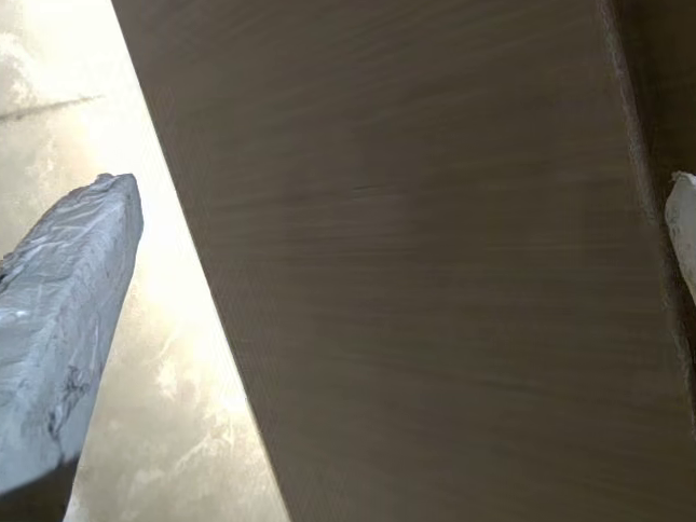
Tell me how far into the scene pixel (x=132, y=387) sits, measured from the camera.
about 0.525 m
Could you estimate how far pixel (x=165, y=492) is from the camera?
about 0.538 m
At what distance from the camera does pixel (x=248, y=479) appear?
about 0.581 m
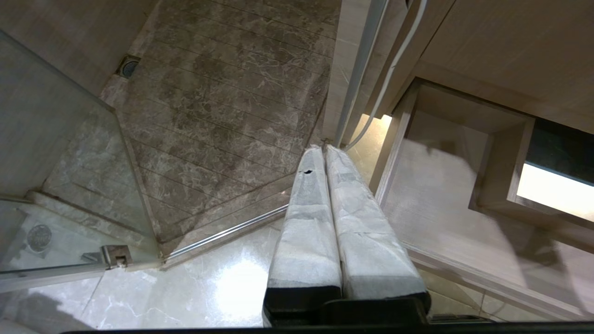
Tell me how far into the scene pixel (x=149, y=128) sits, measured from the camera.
about 1.022 m
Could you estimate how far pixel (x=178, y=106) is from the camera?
about 1.043 m
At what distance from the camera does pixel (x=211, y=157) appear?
about 1.002 m
